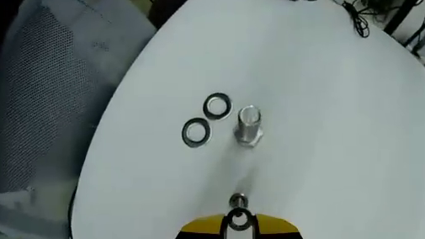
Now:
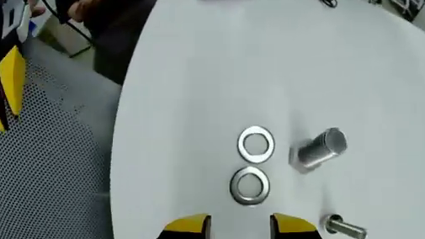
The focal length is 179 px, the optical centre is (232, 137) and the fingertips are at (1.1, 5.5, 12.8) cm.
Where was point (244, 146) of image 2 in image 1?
[209, 103]
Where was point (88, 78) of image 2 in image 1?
[134, 19]
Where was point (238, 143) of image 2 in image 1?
[206, 100]
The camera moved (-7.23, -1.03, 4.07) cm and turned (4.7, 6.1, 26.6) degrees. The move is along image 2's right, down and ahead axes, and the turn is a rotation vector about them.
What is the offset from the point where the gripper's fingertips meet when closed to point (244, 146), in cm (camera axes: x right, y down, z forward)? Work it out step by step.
Same point in image 1: (209, 103)
Lens distortion: small
With the camera's turn undone = (209, 103) rotated by (-4.7, -6.1, -26.6) degrees = (181, 135)
Parallax in x = 181 - 244 = -63 px
Pixels from centre = 181 - 232 = -51 px
Depth = (focal length * move right - pixels from centre * move ahead) / parallax = (179 * (-7.23) - (-51) * 4.07) / (-63) = (-1294.17 - (-207.57)) / (-63) = -1086.6 / (-63) = 17.2 cm
Right of the camera = (x - centre x) * depth / focal length = (244 - 232) * 17.2 / 179 = 1.2 cm
Down from the camera = (y - centre y) * depth / focal length = (146 - 137) * 17.2 / 179 = 0.9 cm
From the fingertips = (right, down, depth) - fingertips = (1.2, 0.9, 17.2) - (1.1, 5.5, 12.8) = (0.1, -4.6, 4.4) cm
Is that point where the fingertips would close? no
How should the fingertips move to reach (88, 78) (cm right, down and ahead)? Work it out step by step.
Same point in image 1: (134, 19)
Lens distortion: too large to triangulate
Estimated depth ~ 16.0 cm
Right of the camera ~ -18.1 cm
Down from the camera ~ -7.4 cm
From the fingertips = (right, down, depth) - fingertips = (-18.1, -7.4, 16.0) - (1.1, 5.5, 12.8) = (-19.2, -12.9, 3.2) cm
Is that point where the fingertips would close? no
